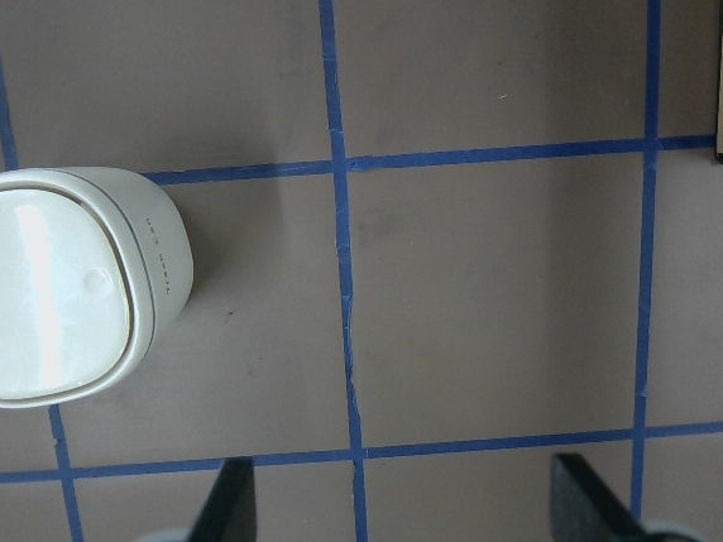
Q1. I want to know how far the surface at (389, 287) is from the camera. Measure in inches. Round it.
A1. Around 18 in

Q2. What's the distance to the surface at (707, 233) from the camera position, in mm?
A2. Around 449 mm

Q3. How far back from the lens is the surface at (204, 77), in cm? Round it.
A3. Around 41 cm

